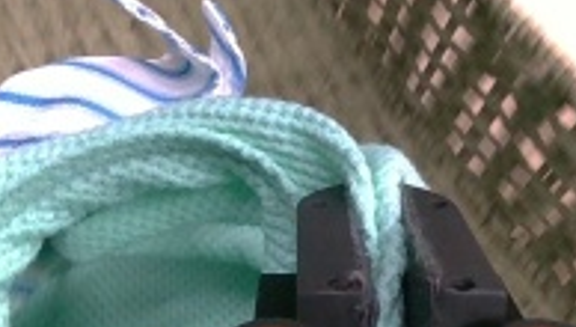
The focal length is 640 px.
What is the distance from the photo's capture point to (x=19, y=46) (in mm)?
213

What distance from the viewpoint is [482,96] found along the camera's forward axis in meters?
0.175

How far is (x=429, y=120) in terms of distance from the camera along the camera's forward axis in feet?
0.666

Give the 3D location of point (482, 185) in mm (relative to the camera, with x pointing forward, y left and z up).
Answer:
(195, -60, -7)

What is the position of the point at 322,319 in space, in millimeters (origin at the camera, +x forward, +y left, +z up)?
(77, -4, -19)

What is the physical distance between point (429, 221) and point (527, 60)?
0.253ft

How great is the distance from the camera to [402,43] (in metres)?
0.198

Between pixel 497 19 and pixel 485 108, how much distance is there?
2.8 centimetres

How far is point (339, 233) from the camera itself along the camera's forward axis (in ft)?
0.297

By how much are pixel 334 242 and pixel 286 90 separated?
0.429 ft

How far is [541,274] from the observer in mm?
190

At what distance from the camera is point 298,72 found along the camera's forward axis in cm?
21.7

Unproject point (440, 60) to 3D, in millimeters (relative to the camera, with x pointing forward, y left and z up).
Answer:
(185, -44, 29)

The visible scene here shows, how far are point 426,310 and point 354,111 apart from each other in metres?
0.138

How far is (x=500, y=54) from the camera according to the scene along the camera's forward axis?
161 mm

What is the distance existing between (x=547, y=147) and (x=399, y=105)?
61mm

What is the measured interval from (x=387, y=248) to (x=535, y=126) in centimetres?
8.5

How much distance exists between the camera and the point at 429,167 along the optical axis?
206 mm
